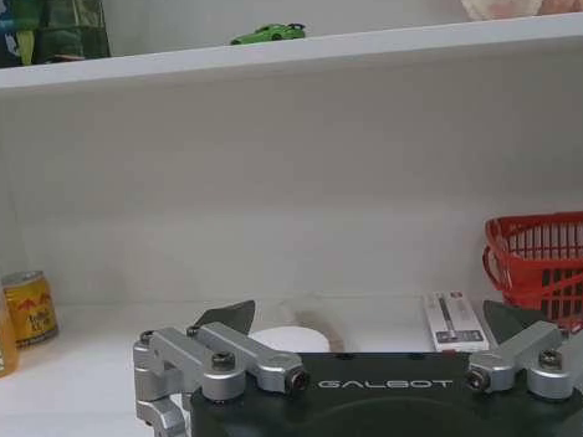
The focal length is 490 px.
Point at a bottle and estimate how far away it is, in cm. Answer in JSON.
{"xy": [60, 24], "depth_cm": 55.6}
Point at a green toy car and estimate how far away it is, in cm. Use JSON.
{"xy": [275, 30], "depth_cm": 48.2}
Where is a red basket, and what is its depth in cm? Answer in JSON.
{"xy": [546, 266], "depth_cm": 49.2}
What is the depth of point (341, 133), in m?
0.67
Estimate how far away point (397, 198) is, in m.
0.68
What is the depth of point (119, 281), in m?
0.77
